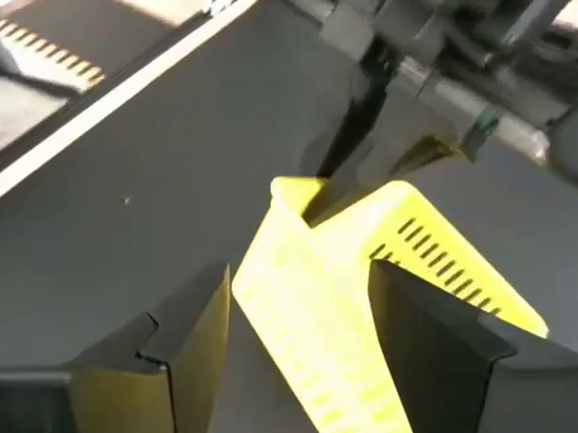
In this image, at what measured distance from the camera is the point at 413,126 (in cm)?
14.8

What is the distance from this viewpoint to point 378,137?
15.6 cm

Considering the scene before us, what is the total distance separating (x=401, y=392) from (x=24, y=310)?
252 millimetres

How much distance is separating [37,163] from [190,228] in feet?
0.461

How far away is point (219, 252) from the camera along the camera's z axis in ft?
0.938

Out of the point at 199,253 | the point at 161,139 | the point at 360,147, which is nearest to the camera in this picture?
the point at 360,147

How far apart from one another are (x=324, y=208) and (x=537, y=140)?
0.079 metres

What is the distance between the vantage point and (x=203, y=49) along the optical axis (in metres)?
0.418

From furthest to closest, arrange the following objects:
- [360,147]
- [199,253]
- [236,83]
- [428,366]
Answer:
[236,83] > [199,253] > [360,147] > [428,366]

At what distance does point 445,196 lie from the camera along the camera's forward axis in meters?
0.329

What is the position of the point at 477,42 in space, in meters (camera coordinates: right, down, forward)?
(0.061, -0.056, 0.133)

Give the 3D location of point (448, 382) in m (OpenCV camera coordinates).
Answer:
(0.027, 0.028, 0.070)

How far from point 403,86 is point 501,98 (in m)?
0.032

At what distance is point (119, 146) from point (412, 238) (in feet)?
0.830

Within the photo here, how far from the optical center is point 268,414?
23.0cm

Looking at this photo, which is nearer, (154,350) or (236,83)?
(154,350)

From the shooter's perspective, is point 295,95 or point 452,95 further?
point 295,95

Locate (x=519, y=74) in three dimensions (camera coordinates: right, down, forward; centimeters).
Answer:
(7.6, -4.7, 13.8)

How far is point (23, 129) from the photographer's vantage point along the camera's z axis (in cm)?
33.6

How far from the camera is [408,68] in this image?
149mm

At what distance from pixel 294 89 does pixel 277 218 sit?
0.868 ft

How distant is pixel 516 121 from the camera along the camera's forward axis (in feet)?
0.445

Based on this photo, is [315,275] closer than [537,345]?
No
